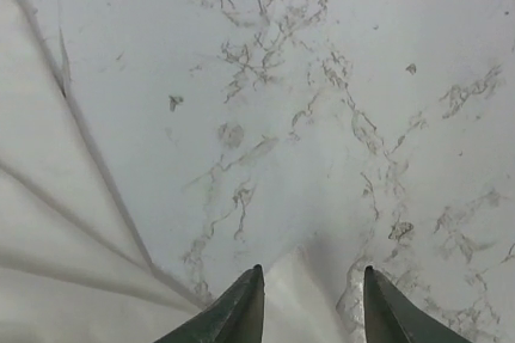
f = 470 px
Lining my fingers up with the thin wrinkled white cloth t-shirt at 49,283 takes a sideways move of 5 inches to the left.
The range from the camera to the thin wrinkled white cloth t-shirt at 49,283 is 9 inches.
